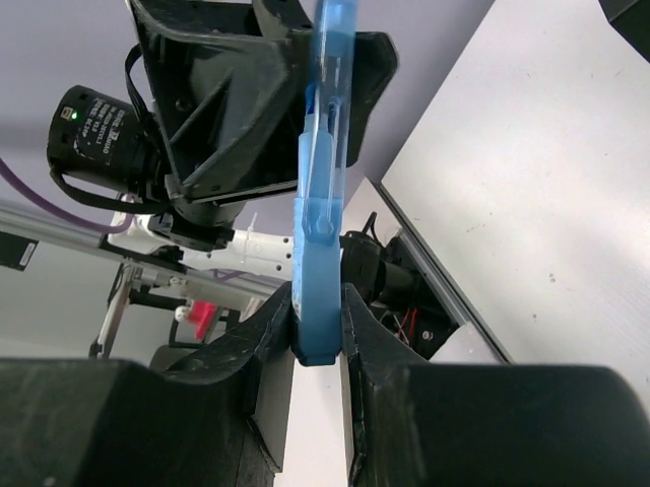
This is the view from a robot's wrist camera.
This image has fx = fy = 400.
From the lens, point (x=498, y=28) is about 22.6 inches away.
From the lens, point (x=61, y=167) is about 9.2 inches away.
From the lens, point (x=482, y=203) is about 19.4 inches away.
From the lens, point (x=256, y=300) is about 42.4 inches away.
From the lens, point (x=359, y=137) is about 6.2 inches away.
From the lens, point (x=367, y=155) is about 29.5 inches away.
Along the camera's viewing axis, point (x=44, y=316) is 84.3 inches out.
